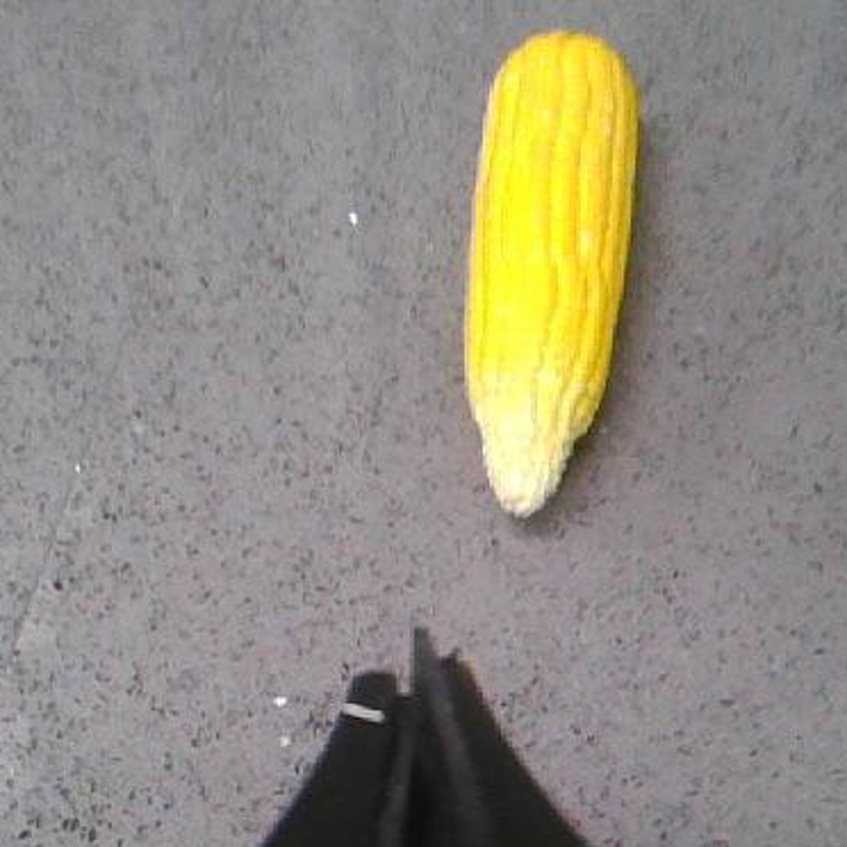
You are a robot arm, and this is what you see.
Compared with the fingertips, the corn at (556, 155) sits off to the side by 45 millimetres right.
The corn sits 346 millimetres from the camera.
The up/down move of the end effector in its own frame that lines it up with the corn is 33 millimetres up.
